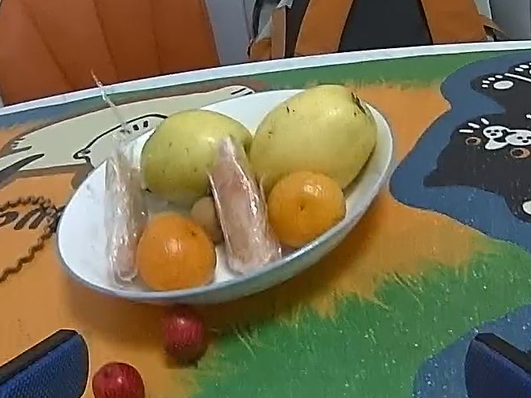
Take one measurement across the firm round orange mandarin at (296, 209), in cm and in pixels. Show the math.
Physical size ≈ 4.0 cm
Edge pixels: (271, 225), (338, 183)
Size in the image = √((338 − 271)² + (225 − 183)²) = 79 px
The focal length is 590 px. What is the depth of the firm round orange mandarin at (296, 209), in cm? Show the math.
Distance from the camera = focal length × physical size ÷ size in the image = 590 × 4.0 ÷ 79 = 29.9 cm
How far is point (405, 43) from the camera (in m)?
0.723
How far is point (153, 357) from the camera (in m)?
0.286
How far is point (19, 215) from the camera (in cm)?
46.6
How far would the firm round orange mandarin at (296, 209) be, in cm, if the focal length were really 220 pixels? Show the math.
Distance from the camera = focal length × physical size ÷ size in the image = 220 × 4.0 ÷ 79 = 11.1 cm
